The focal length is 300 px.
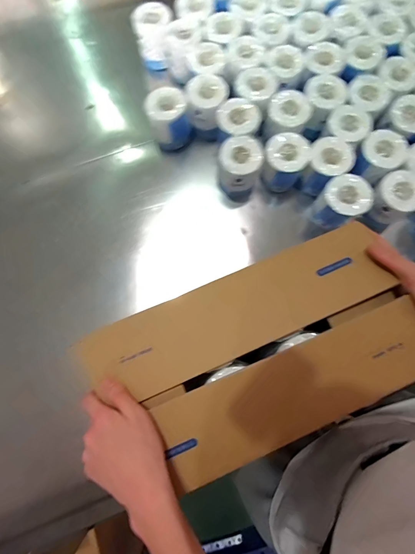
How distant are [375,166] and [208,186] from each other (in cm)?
39.1

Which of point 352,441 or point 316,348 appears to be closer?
point 316,348

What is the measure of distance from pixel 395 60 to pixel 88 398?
937 millimetres

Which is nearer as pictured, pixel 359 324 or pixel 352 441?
pixel 359 324

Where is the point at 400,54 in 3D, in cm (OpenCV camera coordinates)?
(46.4, -53.3, 71.9)

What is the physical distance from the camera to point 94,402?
341 mm

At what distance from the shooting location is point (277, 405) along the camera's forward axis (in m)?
0.369

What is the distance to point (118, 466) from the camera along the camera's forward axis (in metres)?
0.299

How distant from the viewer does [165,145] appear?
79.6 cm

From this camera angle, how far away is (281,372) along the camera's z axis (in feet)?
1.209

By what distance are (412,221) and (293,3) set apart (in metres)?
0.632

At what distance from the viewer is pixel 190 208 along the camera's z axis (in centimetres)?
80.8

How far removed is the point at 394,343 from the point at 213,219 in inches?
21.60

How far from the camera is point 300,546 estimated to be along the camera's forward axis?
0.385 m

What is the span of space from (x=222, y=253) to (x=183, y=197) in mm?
184

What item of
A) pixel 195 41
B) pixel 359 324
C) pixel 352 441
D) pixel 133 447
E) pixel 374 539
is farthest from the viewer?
pixel 195 41

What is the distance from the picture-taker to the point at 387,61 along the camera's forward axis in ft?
2.308

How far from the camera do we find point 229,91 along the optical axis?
0.717 m

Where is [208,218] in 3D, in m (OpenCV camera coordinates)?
(0.003, -0.158, 0.808)

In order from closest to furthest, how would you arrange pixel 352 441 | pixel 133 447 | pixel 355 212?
pixel 133 447, pixel 352 441, pixel 355 212

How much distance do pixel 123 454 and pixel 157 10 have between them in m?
0.971

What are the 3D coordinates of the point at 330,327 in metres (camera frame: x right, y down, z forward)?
(0.150, 0.062, 0.367)

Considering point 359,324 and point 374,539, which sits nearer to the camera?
point 374,539
